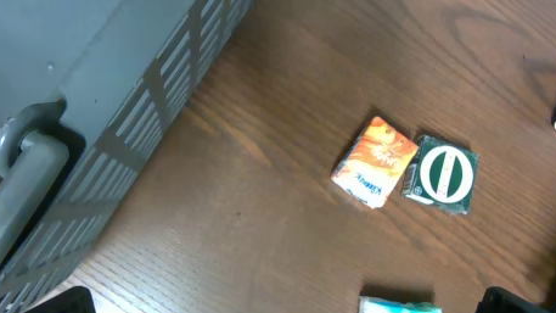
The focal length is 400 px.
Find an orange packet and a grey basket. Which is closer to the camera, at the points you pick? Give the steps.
Orange packet: pixel (370, 169), depth ≈ 36.9 cm
Grey basket: pixel (173, 17), depth ≈ 18.2 cm
Comparison: 18.2 < 36.9
Answer: grey basket
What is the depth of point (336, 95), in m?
0.41
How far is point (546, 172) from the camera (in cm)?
43.6
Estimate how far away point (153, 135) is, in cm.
29.4
